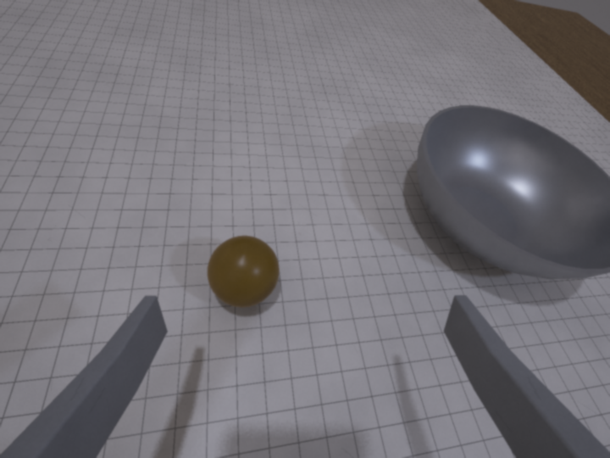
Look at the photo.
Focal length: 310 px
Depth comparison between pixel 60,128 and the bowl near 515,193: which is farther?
bowl near 515,193
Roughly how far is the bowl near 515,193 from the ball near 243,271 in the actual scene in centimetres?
25.8
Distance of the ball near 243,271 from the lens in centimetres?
15.3
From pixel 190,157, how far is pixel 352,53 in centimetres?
27.2
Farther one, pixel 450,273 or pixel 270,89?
pixel 270,89
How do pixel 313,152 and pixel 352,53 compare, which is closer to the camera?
pixel 313,152
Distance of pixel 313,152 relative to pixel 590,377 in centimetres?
25.1
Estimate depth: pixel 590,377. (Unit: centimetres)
19.7
